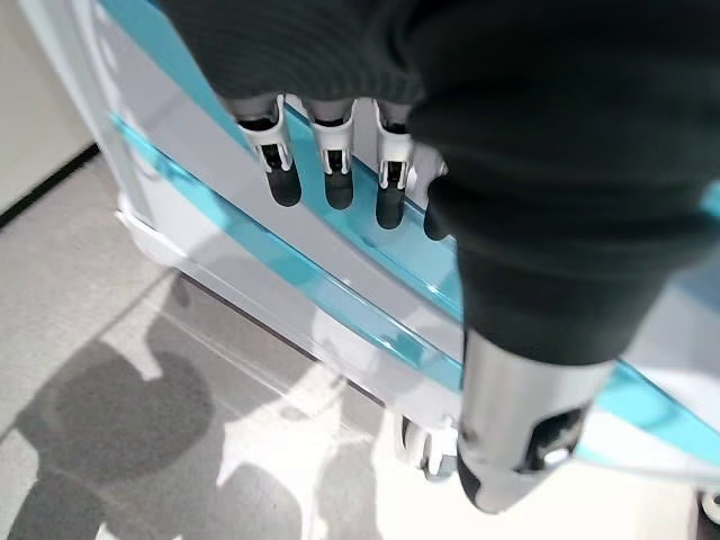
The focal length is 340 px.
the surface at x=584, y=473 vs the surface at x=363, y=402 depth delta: 13.8 cm
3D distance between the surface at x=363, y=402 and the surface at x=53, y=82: 67.5 cm
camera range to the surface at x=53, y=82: 48.4 cm
